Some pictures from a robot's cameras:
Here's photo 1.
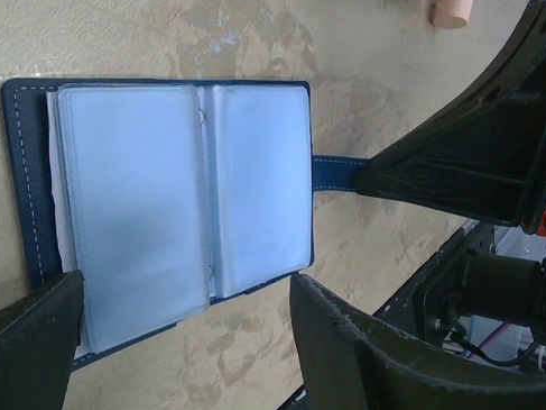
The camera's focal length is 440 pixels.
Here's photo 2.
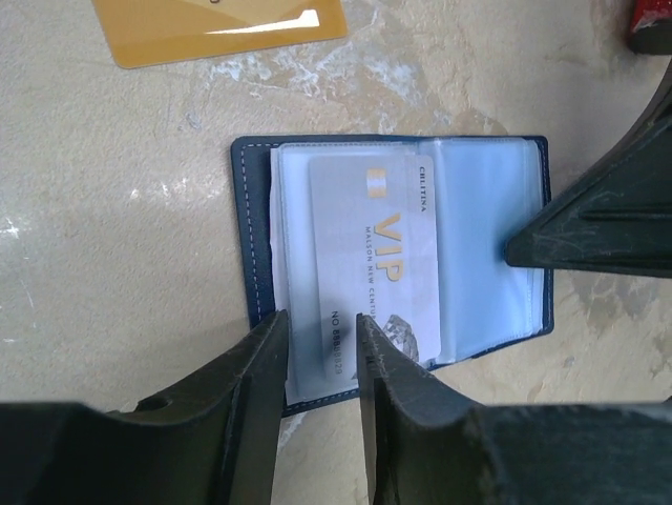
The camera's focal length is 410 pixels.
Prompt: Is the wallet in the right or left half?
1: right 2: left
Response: 1: right

